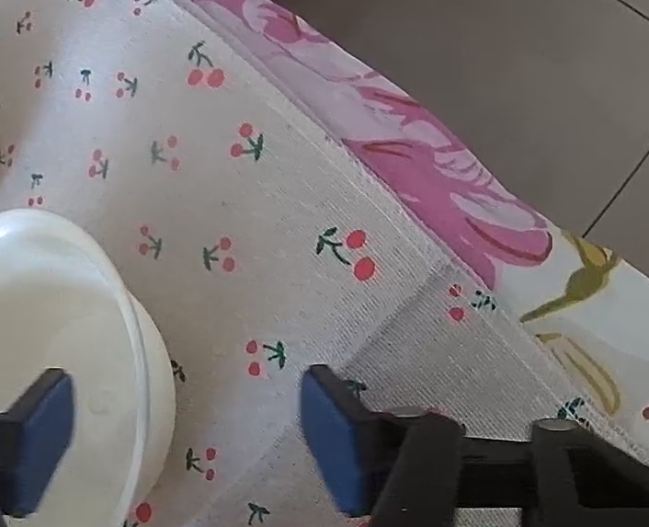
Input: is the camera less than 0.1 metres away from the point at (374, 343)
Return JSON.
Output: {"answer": false}
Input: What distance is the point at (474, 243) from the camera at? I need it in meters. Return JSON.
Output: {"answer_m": 0.171}
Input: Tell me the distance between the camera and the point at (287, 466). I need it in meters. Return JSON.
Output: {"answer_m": 0.183}
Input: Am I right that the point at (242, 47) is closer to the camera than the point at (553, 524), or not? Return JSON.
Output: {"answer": false}
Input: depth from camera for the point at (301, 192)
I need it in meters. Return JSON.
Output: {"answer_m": 0.191}
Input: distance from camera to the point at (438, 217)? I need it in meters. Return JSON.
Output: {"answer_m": 0.176}
